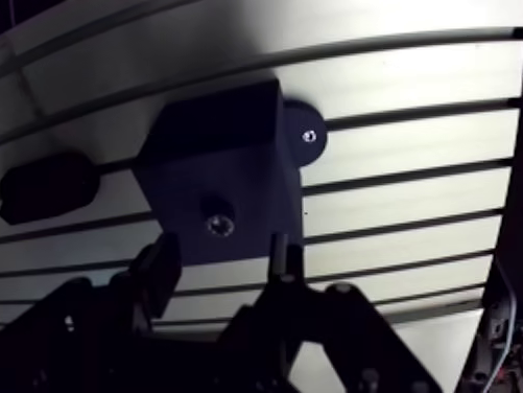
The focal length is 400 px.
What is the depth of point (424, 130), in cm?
25.3
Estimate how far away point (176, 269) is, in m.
0.167
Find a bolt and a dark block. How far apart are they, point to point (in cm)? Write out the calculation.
Bolt: pixel (220, 224), depth: about 20.4 cm
Dark block: pixel (215, 169), depth: about 18.8 cm
Gap across the image: about 2.6 cm
Depth gap = 20.4 - 18.8 = 1.6 cm
Total distance = sqrt(gap across the image^2 + depth gap^2) = sqrt(2.6^2 + 1.6^2) = 3.1 cm
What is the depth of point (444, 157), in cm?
26.6
